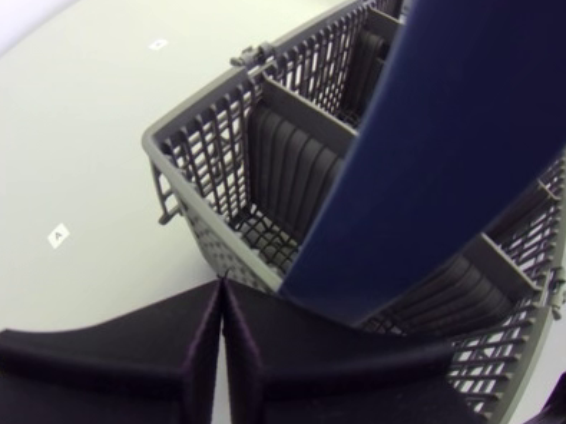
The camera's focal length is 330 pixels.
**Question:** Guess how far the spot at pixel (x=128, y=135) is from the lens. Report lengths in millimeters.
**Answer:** Looks like 250 millimeters.

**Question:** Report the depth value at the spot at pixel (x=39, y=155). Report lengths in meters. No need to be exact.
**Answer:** Depth: 0.24 meters.

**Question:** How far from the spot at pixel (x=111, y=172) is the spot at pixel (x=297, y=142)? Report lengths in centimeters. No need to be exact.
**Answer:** I get 17 centimeters.

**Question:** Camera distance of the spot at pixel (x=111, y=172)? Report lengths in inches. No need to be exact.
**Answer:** Its depth is about 9 inches.

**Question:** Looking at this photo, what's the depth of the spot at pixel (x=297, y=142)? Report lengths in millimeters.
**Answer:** About 146 millimeters.

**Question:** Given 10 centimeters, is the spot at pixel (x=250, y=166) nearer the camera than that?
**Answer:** no

